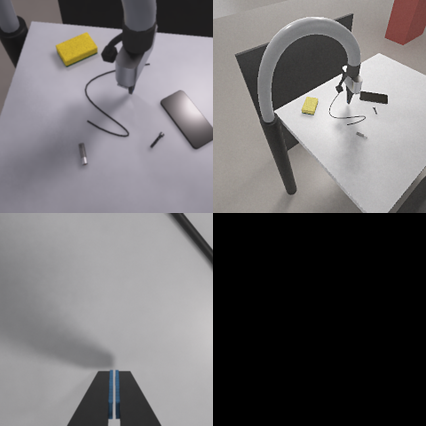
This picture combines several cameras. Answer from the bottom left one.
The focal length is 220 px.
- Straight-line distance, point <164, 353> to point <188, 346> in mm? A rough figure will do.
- 15 mm.
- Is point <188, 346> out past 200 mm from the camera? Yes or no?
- No.
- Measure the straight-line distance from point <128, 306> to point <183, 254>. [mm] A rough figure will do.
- 40 mm.
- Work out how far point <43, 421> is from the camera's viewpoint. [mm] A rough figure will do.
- 140 mm.
